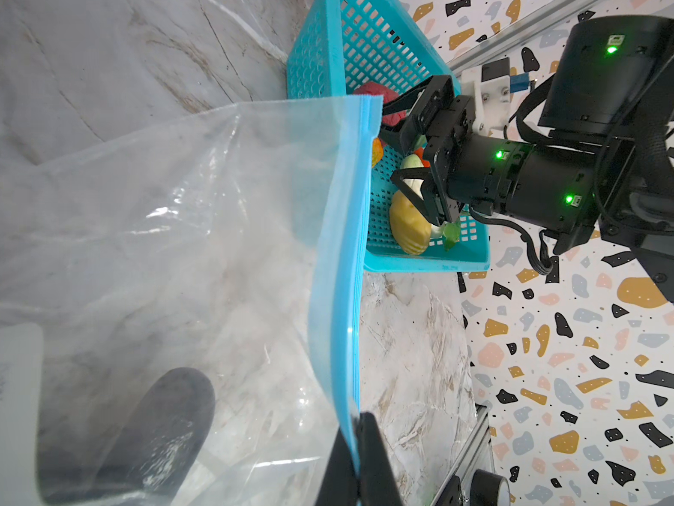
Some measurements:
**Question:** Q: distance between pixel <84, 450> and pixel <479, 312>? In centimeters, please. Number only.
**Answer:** 69

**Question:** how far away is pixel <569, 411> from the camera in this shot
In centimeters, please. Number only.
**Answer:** 56

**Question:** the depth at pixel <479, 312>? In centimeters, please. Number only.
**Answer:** 66

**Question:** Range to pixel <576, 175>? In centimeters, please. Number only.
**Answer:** 19

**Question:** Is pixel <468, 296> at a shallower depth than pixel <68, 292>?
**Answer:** No

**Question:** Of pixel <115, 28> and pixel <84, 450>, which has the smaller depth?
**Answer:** pixel <84, 450>

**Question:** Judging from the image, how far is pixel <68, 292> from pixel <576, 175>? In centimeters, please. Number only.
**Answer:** 33

